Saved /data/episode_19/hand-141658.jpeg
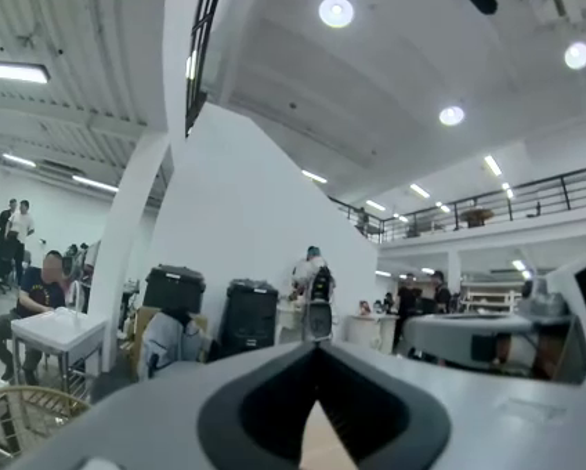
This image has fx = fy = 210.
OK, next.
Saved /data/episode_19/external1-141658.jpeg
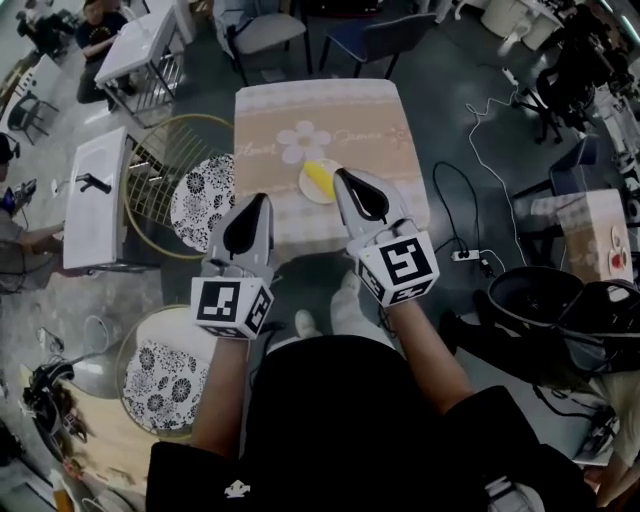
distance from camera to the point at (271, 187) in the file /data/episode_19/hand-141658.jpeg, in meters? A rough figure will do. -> ~3.2 m
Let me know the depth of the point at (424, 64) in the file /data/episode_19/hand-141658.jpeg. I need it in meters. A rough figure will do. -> ~3.2 m
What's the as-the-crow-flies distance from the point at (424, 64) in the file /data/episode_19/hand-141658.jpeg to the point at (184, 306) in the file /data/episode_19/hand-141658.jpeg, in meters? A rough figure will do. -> ~6.0 m
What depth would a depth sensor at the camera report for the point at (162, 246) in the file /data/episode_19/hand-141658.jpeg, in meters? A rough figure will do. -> ~2.4 m
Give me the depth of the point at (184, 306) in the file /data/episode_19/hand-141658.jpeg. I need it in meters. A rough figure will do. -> ~1.8 m
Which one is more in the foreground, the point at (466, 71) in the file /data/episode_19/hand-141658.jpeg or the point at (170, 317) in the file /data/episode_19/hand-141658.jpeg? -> the point at (170, 317) in the file /data/episode_19/hand-141658.jpeg
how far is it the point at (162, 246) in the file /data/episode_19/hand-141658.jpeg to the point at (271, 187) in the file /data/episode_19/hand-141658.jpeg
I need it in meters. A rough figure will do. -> ~1.8 m
